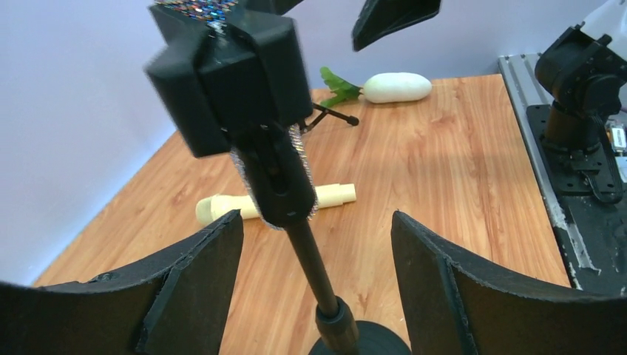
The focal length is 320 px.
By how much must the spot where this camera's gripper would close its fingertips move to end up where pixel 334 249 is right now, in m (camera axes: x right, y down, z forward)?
(0.021, 0.071, 0.260)

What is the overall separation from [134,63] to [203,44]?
2.405 ft

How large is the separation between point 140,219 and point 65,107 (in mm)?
239

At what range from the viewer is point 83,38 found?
22.80 inches

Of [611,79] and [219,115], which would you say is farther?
[611,79]

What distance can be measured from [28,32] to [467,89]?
759mm

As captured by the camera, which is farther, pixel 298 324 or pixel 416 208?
pixel 416 208

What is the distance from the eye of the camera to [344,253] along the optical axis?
1.315 ft

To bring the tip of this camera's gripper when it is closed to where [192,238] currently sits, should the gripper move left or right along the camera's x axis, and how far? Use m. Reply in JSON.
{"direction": "left", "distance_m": 0.041}

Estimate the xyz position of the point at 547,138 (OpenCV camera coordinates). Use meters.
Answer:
(0.319, -0.059, 0.443)

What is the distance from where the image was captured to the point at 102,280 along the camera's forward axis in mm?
71

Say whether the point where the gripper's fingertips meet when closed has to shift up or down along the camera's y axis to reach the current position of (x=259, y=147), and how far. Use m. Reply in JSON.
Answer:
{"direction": "up", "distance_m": 0.028}

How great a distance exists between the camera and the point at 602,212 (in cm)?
36.1

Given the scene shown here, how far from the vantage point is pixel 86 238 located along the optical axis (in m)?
0.531

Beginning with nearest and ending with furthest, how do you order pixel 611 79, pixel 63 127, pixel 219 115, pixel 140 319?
pixel 140 319, pixel 219 115, pixel 611 79, pixel 63 127

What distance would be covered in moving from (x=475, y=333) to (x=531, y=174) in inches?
17.20

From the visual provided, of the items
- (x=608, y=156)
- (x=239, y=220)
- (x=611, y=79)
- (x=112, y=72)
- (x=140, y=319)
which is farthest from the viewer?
(x=112, y=72)

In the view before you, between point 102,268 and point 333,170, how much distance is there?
1.249ft

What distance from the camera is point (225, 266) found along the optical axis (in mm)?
119

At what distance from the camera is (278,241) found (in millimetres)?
439

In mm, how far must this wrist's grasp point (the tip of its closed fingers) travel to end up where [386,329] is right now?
217

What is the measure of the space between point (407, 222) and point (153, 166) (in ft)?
2.129

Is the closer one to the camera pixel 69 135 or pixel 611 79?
pixel 611 79

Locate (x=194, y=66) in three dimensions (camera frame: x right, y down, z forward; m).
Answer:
(-0.029, -0.026, 0.073)

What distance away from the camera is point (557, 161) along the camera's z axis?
1.385ft

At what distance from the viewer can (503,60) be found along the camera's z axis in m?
0.665

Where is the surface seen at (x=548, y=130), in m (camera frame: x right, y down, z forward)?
(0.319, -0.069, 0.440)
